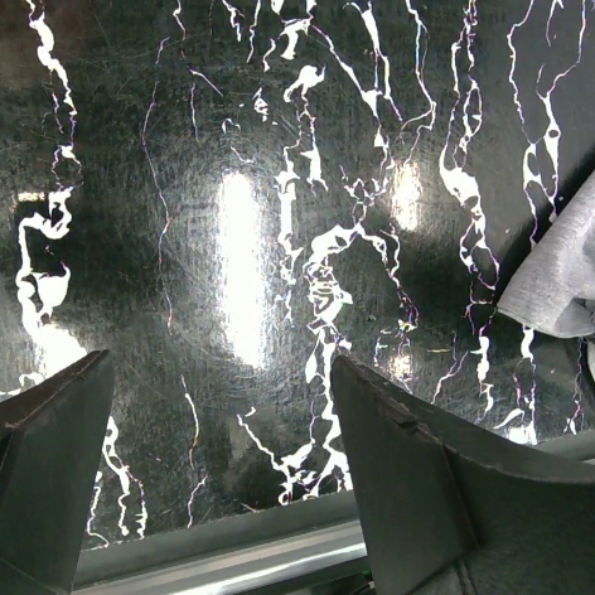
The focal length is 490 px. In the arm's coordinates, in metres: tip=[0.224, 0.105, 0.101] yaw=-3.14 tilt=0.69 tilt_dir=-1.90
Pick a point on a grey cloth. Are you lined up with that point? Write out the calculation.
Grey cloth: at (569, 290)
Where the gripper would land if lowered vertically: (175, 306)
Error right in the image ≈ 0.227 m
Error up in the image ≈ 0.004 m
Image right, in the arm's axes = (cos(yaw), sin(yaw)) = (cos(-3.14), sin(-3.14)) = (-1.000, -0.002)
Image up, in the arm's axes = (-sin(yaw), cos(yaw)) = (0.002, -1.000)
Move = error right · image right + error up · image up = 0.227 · (-1.000, -0.002) + 0.004 · (0.002, -1.000) = (-0.227, -0.004) m
Target = tip + move = (0.224, 0.105) + (-0.227, -0.004) = (-0.003, 0.101) m
Length of the move = √((-0.227)² + (-0.004)²) = 0.227 m
Lined up (within 0.02 m)? 0.227 ≥ 0.02, so no
